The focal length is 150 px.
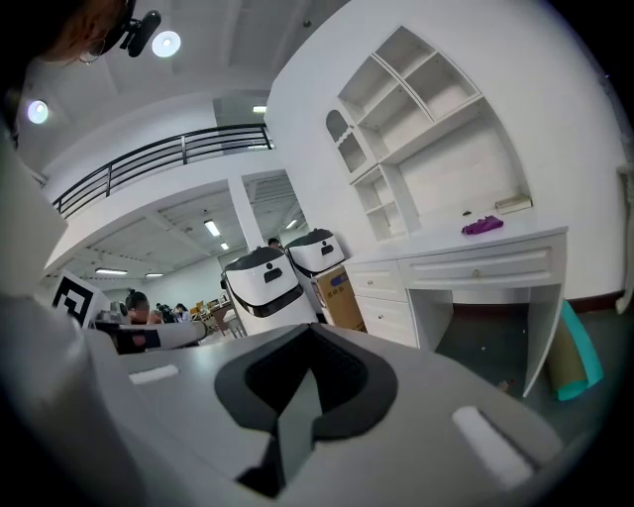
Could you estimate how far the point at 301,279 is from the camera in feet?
5.048

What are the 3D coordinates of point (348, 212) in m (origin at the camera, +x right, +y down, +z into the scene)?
(0.343, -0.402, 1.513)

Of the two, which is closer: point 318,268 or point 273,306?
point 273,306

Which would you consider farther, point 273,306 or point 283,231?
point 283,231

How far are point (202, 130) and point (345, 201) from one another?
2.837m

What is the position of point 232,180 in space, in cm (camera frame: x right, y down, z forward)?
(-120.4, -102.0, 189.4)

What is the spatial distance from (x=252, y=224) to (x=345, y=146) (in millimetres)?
1575

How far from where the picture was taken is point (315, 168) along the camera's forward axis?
1.676 metres

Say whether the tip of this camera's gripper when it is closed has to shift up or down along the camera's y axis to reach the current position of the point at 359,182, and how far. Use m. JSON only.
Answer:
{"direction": "up", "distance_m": 0.561}

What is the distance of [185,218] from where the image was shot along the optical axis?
256.4cm

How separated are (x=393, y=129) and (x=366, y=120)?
0.227 m

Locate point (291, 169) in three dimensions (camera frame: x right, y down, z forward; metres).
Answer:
(-0.365, -1.258, 2.138)

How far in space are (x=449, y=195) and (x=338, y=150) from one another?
2.754 feet

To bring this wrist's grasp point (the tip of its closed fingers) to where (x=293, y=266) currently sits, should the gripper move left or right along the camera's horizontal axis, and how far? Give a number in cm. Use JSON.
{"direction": "left", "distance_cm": 22.7}

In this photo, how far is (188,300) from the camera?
187.92 inches

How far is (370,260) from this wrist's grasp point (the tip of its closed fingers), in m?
0.671

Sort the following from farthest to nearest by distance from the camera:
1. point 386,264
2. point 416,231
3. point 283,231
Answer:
point 283,231
point 416,231
point 386,264

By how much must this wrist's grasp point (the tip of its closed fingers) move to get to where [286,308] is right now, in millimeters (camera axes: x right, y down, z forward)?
(-217, 400, 1015)

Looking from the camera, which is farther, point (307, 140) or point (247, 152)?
point (247, 152)

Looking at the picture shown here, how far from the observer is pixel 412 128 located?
71.5cm

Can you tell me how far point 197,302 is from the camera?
16.199 feet

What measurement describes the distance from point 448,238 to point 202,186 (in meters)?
2.598

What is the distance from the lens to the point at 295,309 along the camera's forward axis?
46.25 inches

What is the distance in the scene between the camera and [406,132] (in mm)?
758

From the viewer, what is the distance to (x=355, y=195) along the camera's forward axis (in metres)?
1.358

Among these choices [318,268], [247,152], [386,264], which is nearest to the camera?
[386,264]

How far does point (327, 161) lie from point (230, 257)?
5.899 metres
